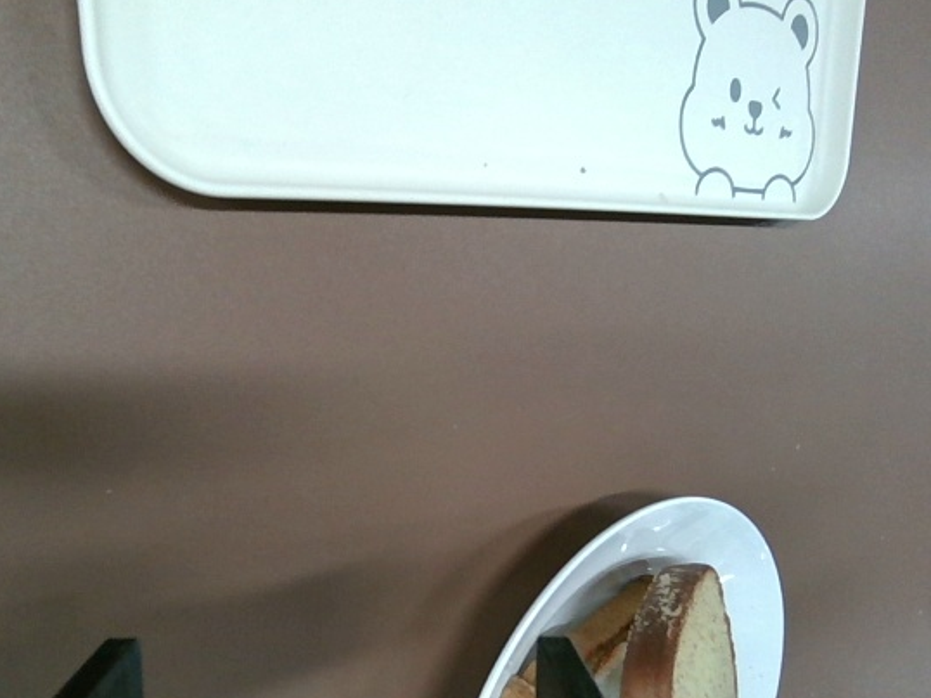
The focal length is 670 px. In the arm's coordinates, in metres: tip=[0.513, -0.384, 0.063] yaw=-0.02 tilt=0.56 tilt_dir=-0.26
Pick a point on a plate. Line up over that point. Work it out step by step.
Plate: at (682, 96)
Where the gripper would land: (244, 552)
Error right in the image: about 0.214 m
Error up in the image: about 0.162 m
Image right, in the arm's axes = (cos(yaw), sin(yaw)) = (cos(-0.02), sin(-0.02)) = (1.000, -0.020)
Image up, in the arm's axes = (-sin(yaw), cos(yaw)) = (0.020, 1.000)
Move = error right * image right + error up * image up = 0.214 * (1.000, -0.020) + 0.162 * (0.020, 1.000) = (0.217, 0.158) m
Target = tip + move = (0.513, -0.384) + (0.217, 0.158) = (0.730, -0.226) m
Distance to move = sqrt(0.217^2 + 0.158^2) = 0.268 m
Lined up already (within 0.02 m)? 0.268 >= 0.02, so no
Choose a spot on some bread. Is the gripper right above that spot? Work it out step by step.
Bread: at (679, 660)
Where the gripper would land: (244, 552)
Error right in the image: about 0.143 m
Error up in the image: about -0.055 m
Image right, in the arm's axes = (cos(yaw), sin(yaw)) = (cos(-0.02), sin(-0.02)) = (1.000, -0.020)
Image up, in the arm's axes = (-sin(yaw), cos(yaw)) = (0.020, 1.000)
Move = error right * image right + error up * image up = 0.143 * (1.000, -0.020) + (-0.055) * (0.020, 1.000) = (0.142, -0.058) m
Target = tip + move = (0.513, -0.384) + (0.142, -0.058) = (0.655, -0.442) m
Distance to move = sqrt(0.142^2 + (-0.058)^2) = 0.153 m
Lined up (within 0.02 m)? 0.153 >= 0.02, so no
